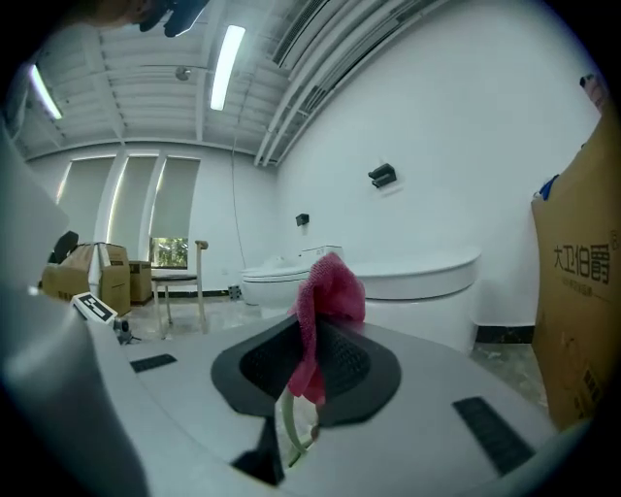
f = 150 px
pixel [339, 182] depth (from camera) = 134 cm
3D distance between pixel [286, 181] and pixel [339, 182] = 135 cm
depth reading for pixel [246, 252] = 240 cm
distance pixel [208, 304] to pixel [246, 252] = 105 cm
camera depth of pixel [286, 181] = 237 cm
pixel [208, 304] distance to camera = 158 cm
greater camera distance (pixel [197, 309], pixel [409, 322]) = Pixel [197, 309]
